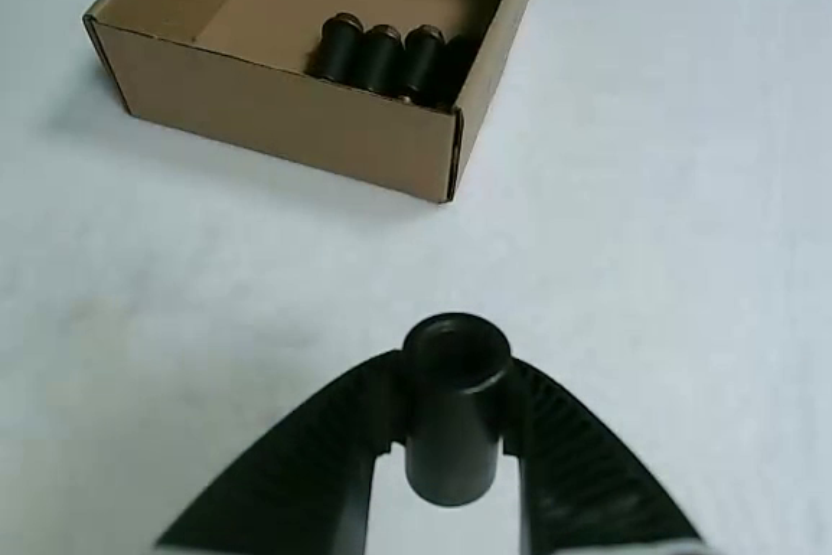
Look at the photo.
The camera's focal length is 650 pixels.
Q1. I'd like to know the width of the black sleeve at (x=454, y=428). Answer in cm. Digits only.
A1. 1.7

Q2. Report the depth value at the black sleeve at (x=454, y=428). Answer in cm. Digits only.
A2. 12.0

